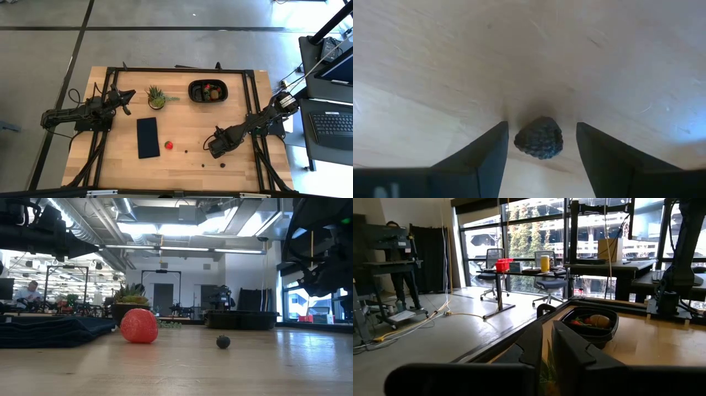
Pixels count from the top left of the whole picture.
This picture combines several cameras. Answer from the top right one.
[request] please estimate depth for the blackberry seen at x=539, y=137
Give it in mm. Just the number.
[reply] 101
